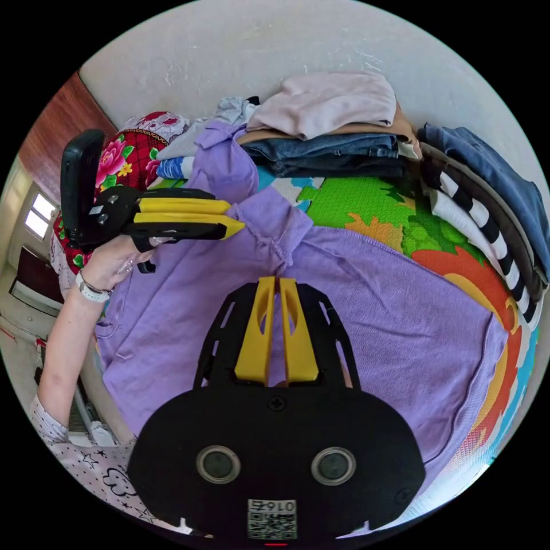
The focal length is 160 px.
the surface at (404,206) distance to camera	22.0 cm.
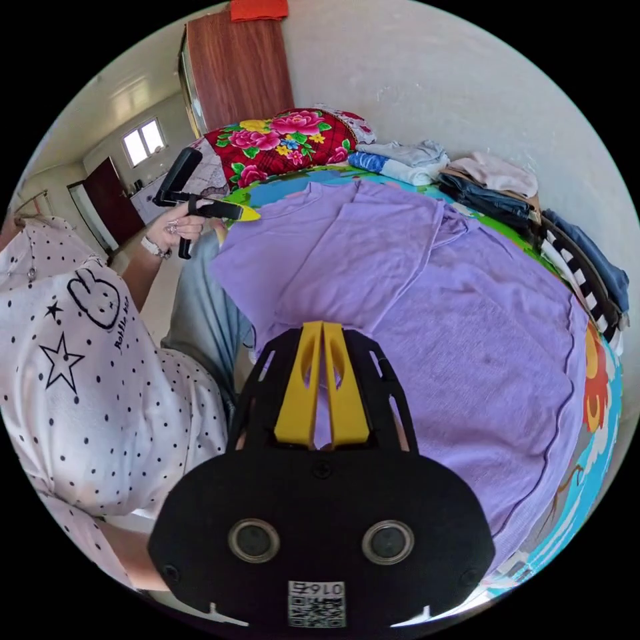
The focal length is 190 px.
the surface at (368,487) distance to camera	3.9 cm.
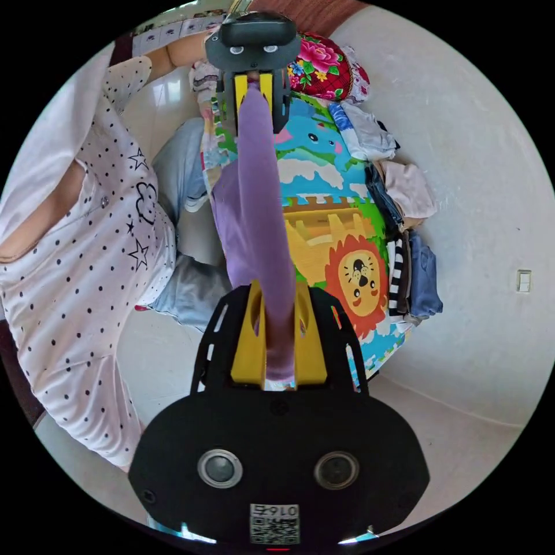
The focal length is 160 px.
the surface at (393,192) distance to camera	57.3 cm.
